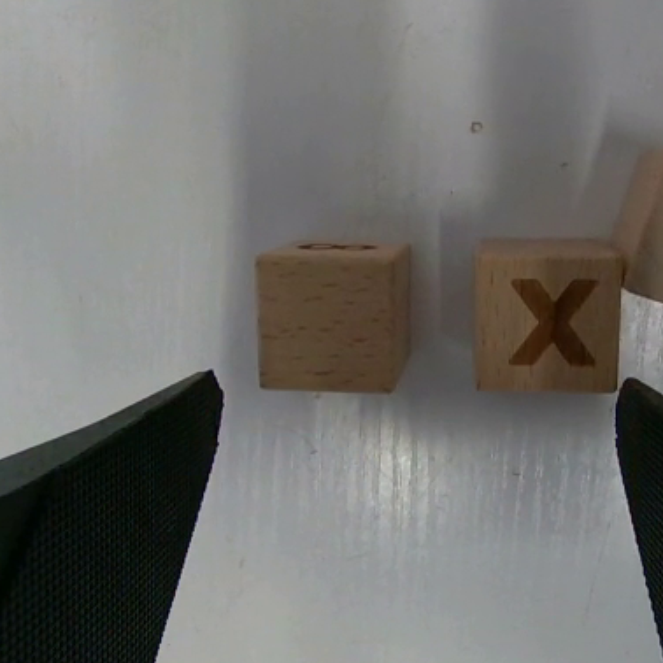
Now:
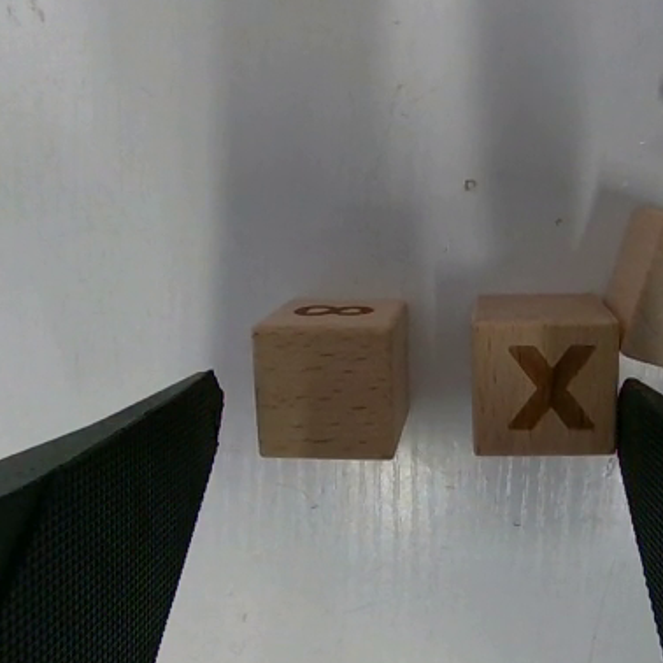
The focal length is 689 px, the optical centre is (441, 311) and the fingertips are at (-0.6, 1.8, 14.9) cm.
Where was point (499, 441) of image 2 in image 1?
[499, 376]
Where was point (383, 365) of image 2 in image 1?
[385, 297]
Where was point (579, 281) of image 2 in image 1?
[583, 226]
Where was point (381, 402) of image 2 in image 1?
[382, 335]
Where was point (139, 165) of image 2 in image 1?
[148, 104]
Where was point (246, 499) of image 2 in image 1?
[246, 441]
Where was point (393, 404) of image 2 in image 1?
[395, 337]
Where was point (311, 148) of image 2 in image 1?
[319, 89]
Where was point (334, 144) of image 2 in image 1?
[342, 86]
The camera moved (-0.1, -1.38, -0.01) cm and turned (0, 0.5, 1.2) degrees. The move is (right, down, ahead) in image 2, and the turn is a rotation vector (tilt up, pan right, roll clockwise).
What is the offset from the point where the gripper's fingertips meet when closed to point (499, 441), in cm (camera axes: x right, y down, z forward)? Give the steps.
In image 1: (499, 376)
Lens distortion: small
With the camera's turn undone = (499, 376) rotated by (0, -0.5, -1.2) degrees = (494, 375)
Disparity in y = 375 − 441 = -66 px
Pixels from centre = 375 − 311 = 64 px
Depth = (focal length × move down − pixels from centre × move ahead) / disparity = (689 × (-1.38) − 64 × (-0.01)) / (-66) = (-950.82 − (-0.64)) / (-66) = -950.18 / (-66) = 14.4 cm
Right of the camera = (x − centre x) × depth / focal length = (499 − 441) × 14.4 / 689 = 1.2 cm
Down from the camera = (y − centre y) × depth / focal length = (441 − 311) × 14.4 / 689 = 2.7 cm
From the fingertips = (right, down, depth) − fingertips = (1.2, 2.7, 14.4) − (-0.6, 1.8, 14.9) = (1.8, 0.9, -0.5) cm
Between the fingers? yes
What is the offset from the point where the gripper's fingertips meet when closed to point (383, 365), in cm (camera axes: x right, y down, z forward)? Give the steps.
In image 1: (385, 297)
Lens distortion: small
With the camera's turn undone = (385, 297) rotated by (0, -0.5, -1.2) degrees = (379, 298)
Disparity in y = 298 − 365 = -67 px
Pixels from centre = 298 − 311 = -13 px
Depth = (focal length × move down − pixels from centre × move ahead) / disparity = (689 × (-1.38) − (-13) × (-0.01)) / (-67) = (-950.82 − 0.13) / (-67) = -950.95 / (-67) = 14.2 cm
Right of the camera = (x − centre x) × depth / focal length = (383 − 441) × 14.2 / 689 = -1.2 cm
Down from the camera = (y − centre y) × depth / focal length = (365 − 311) × 14.2 / 689 = 1.1 cm
From the fingertips = (right, down, depth) − fingertips = (-1.2, 1.1, 14.2) − (-0.6, 1.8, 14.9) = (-0.6, -0.7, -0.7) cm
Between the fingers? yes
